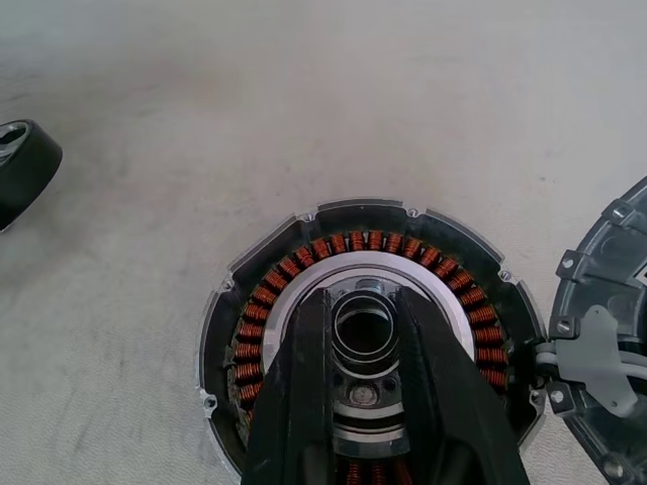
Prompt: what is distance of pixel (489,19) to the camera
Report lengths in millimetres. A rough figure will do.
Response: approximately 217 millimeters

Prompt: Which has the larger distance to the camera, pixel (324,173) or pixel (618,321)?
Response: pixel (324,173)

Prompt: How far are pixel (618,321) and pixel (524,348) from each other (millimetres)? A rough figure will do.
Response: approximately 21 millimeters

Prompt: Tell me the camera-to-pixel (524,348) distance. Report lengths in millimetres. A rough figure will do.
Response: approximately 99 millimeters

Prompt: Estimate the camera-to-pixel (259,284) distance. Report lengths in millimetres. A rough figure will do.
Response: approximately 107 millimeters

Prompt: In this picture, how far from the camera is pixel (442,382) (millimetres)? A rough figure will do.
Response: approximately 66 millimeters

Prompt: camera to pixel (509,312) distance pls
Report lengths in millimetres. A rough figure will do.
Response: approximately 106 millimeters

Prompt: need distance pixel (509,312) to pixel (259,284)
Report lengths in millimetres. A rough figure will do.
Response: approximately 67 millimeters

